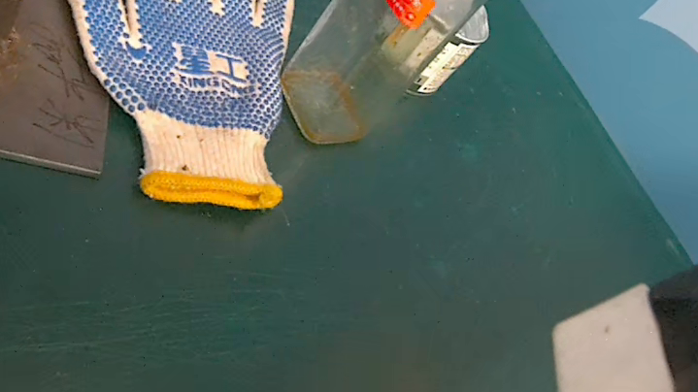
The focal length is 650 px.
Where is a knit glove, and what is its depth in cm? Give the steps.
Location: (188, 36)
Opposite edges: (82, 45), (284, 57)
Apparent span = √((284 - 82)² + (57 - 45)²) = 202 px
Real span ≈ 11.4 cm
Distance = focal length · real span / apparent span = 650 · 11.4 / 202 = 36.7 cm
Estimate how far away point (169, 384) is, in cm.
27.9
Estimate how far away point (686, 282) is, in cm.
11.3
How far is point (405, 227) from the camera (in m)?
0.413
